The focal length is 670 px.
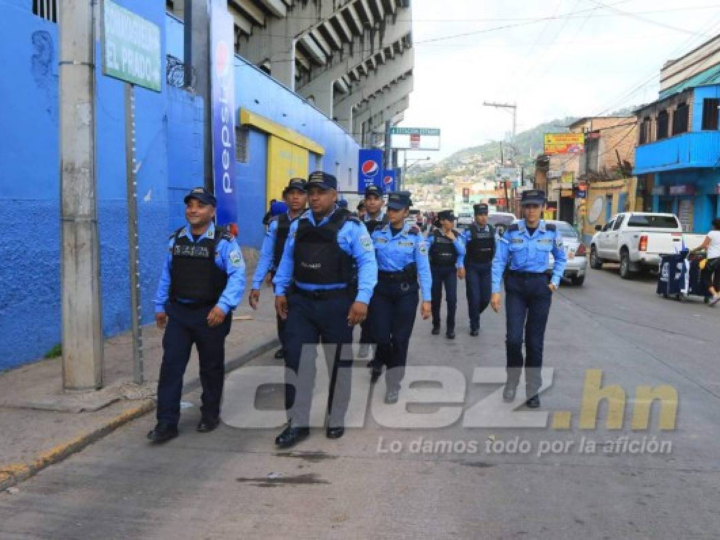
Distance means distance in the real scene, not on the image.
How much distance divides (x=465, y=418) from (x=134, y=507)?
2785mm

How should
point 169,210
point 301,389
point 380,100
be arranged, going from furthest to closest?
point 380,100 > point 169,210 > point 301,389

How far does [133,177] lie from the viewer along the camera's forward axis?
596 cm

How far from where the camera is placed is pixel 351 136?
120ft

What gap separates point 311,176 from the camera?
5.01m

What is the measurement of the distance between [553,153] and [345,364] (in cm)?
3987

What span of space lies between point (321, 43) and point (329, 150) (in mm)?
4697

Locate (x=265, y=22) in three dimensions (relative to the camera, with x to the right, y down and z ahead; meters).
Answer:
(-3.25, -8.53, 23.14)

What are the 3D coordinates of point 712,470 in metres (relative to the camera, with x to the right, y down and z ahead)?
(2.36, 1.34, 4.45)

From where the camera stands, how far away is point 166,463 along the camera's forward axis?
4567mm

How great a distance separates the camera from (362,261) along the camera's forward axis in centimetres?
492

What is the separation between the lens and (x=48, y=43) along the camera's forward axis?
22.9 feet

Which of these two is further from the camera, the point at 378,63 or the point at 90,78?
the point at 378,63

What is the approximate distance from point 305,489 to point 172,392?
1452 millimetres

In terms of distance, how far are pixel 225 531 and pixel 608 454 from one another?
275 centimetres

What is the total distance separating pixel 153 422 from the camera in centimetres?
547

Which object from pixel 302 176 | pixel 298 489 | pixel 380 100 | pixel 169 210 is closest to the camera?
pixel 298 489

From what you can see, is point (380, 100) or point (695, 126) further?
point (380, 100)

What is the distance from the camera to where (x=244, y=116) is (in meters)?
15.1

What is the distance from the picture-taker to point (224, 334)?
5.13 metres

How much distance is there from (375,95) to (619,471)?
4419 centimetres

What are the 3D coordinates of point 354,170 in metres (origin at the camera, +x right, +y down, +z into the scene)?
(-0.30, -5.55, 37.38)
